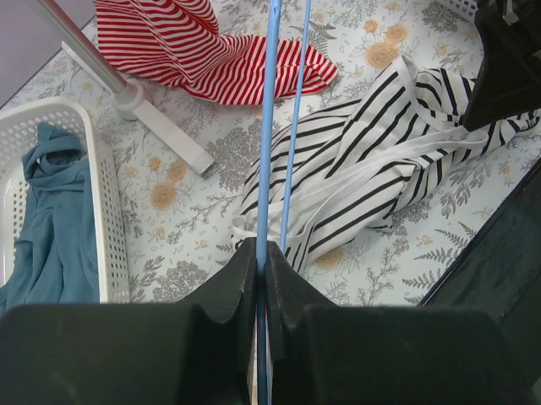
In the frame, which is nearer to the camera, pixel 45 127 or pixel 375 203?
pixel 375 203

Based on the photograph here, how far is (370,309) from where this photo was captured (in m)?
0.03

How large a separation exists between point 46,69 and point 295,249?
56.7 cm

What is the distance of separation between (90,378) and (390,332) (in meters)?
0.03

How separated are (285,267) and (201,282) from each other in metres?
0.34

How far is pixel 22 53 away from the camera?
58.3 centimetres

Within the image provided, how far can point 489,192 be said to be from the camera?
387mm

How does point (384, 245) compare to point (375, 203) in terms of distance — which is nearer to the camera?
point (375, 203)

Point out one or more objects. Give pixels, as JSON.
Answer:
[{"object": "hanger", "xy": [267, 126]}]

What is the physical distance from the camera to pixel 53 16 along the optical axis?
356 millimetres

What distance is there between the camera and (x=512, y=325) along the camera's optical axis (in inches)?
13.66

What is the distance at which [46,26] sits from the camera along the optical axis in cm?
58.3

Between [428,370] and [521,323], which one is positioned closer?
[428,370]

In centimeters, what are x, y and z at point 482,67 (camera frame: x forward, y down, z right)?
(28.4, -12.0, 19.0)

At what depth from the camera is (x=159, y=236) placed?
454 millimetres

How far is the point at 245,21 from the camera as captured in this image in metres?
0.53

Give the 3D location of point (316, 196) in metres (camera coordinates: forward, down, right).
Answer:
(0.369, -0.010, 0.059)

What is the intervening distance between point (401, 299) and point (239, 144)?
287 millimetres
